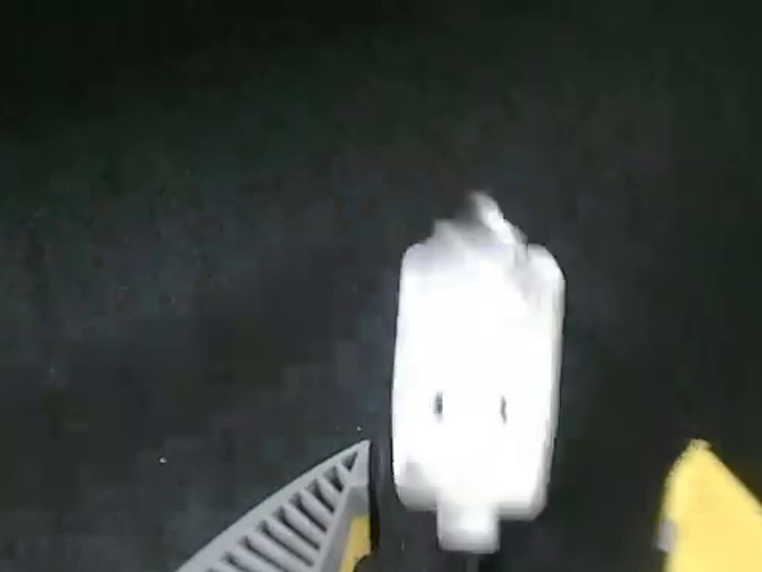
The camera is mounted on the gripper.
At full length, the white outlet socket at pixel (x=478, y=373) measures close to 7 cm.
The distance between the lens and the white outlet socket at pixel (x=478, y=373) is 12 cm.
The white outlet socket at pixel (x=478, y=373) has a width of 3 cm.
